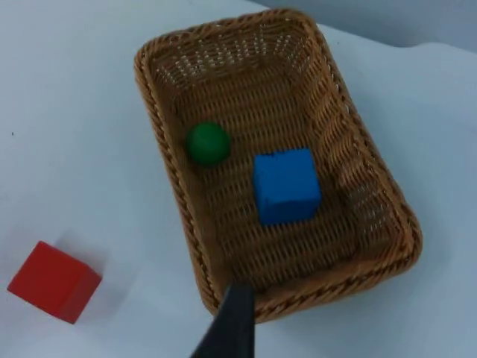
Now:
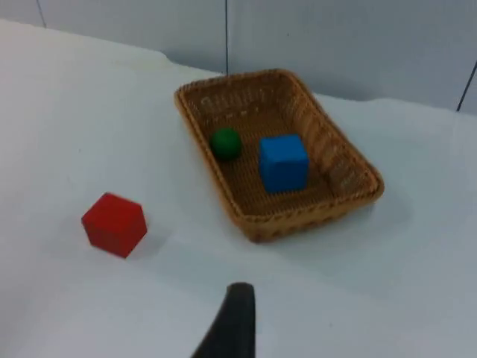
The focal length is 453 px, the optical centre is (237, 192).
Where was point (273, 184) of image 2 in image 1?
[269, 217]
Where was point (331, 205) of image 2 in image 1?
[347, 283]
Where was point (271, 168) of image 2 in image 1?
[268, 206]
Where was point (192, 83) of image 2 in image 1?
[161, 39]
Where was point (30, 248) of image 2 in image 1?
out of view
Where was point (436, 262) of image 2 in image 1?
[472, 335]
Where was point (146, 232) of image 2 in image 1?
[100, 281]
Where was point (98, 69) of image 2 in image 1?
out of view
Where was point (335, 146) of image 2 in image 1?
[360, 161]
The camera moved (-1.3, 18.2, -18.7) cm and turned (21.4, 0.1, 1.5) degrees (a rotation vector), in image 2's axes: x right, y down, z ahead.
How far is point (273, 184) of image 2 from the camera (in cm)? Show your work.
Same point in image 1: (269, 217)
Lens distortion: small
Corrected for the turn = (269, 217) rotated by (-21.4, -0.1, -1.5) degrees = (274, 398)
Parallax in y = 398 - 184 = 214 px
Pixels from centre = 398 - 192 = 206 px
Depth = (focal length × move down - pixels from centre × move ahead) / parallax = (453 × 18.2 - 206 × (-18.7)) / 214 = (8244.6 - (-3852.2)) / 214 = 12096.8 / 214 = 56.5 cm
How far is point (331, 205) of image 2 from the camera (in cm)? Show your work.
Same point in image 1: (347, 283)
Lens distortion: small
Corrected for the turn = (347, 283) rotated by (-21.4, -0.1, -1.5) degrees = (369, 480)
Parallax in y = 480 - 205 = 275 px
Pixels from centre = 480 - 192 = 288 px
Depth = (focal length × move down - pixels from centre × move ahead) / parallax = (453 × 18.2 - 288 × (-18.7)) / 275 = (8244.6 - (-5385.6)) / 275 = 13630.2 / 275 = 49.6 cm
